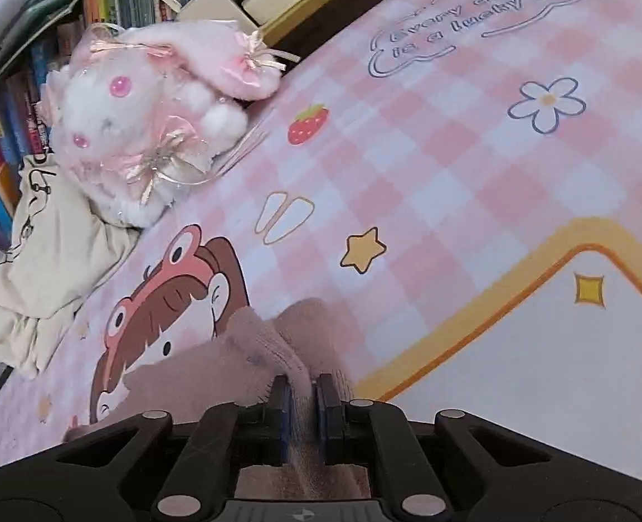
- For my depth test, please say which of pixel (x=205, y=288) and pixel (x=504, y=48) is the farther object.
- Pixel (x=205, y=288).
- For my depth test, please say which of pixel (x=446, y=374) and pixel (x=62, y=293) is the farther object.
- Pixel (x=62, y=293).
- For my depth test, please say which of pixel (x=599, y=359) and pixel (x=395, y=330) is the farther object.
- Pixel (x=395, y=330).
